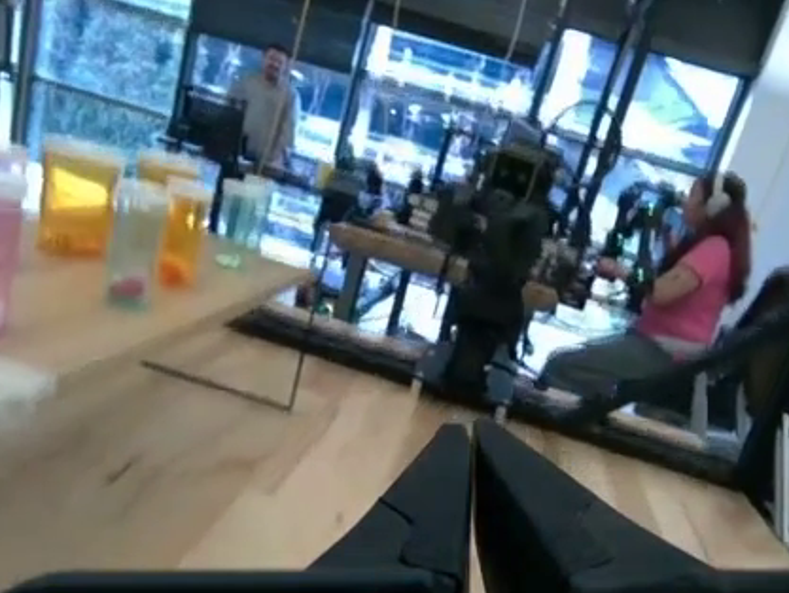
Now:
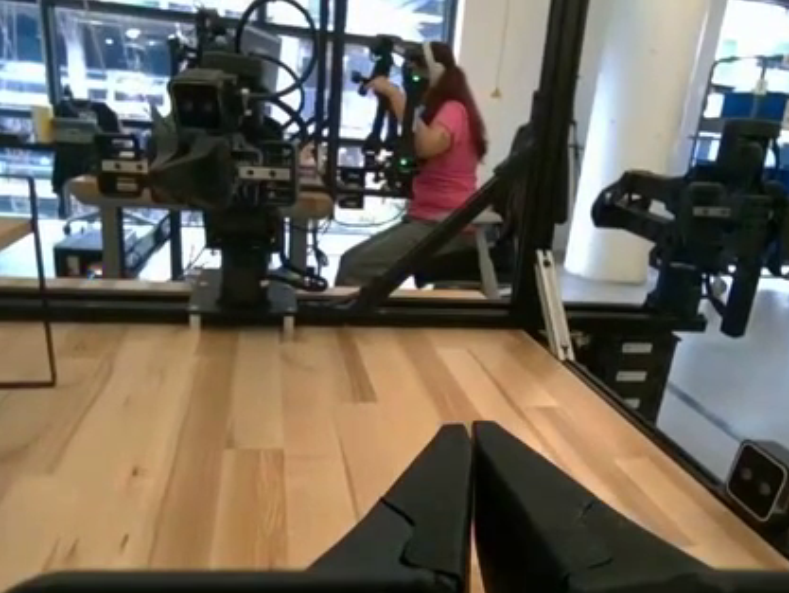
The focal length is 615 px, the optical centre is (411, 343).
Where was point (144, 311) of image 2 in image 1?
[377, 364]
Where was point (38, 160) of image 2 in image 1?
[307, 199]
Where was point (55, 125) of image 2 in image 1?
[333, 175]
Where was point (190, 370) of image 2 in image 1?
[402, 434]
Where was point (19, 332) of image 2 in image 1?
[273, 353]
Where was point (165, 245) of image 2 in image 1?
[390, 297]
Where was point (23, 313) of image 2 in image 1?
[282, 338]
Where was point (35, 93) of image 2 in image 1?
[322, 144]
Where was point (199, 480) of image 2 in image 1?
hidden
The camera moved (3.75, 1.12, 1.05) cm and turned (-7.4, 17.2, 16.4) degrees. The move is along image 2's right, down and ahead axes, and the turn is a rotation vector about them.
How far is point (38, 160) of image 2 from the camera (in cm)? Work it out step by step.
Match in image 1: (307, 199)
Lens distortion: small
Without the rotation = (307, 199) rotated by (7.4, -17.2, -16.4) degrees = (37, 161)
Disparity in x = 37 − 38 = -1 px, too small to triangulate
Depth ≈ 386.2 cm
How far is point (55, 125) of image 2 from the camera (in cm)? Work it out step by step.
Match in image 1: (333, 175)
Lens distortion: small
Without the rotation = (333, 175) rotated by (7.4, -17.2, -16.4) degrees = (59, 127)
Disparity in x = 59 − 55 = 4 px, too small to triangulate
Depth ≈ 375.2 cm
